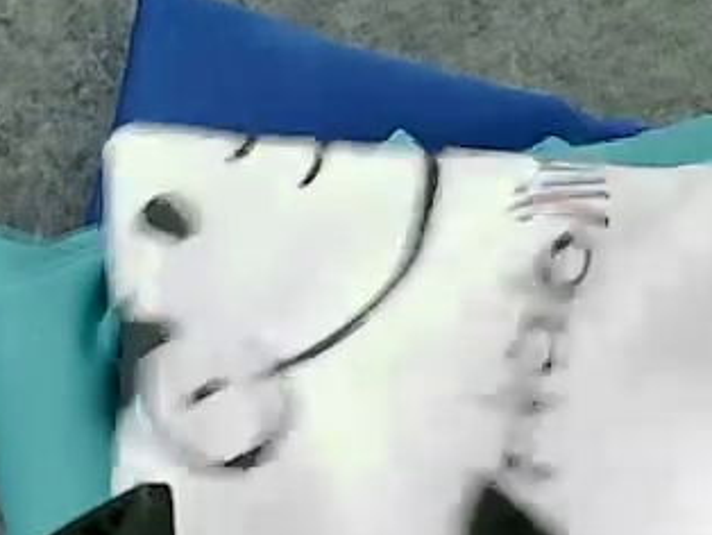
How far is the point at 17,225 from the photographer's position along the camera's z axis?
0.718 feet

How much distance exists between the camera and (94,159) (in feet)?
0.76

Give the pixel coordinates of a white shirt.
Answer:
(651, 452)

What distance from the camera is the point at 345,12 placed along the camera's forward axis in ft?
0.90

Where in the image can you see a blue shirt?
(309, 75)

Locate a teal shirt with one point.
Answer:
(30, 379)

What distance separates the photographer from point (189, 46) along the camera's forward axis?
23.1 centimetres

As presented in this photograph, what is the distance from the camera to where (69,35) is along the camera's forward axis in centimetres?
23.4

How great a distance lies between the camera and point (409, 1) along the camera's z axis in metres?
0.28
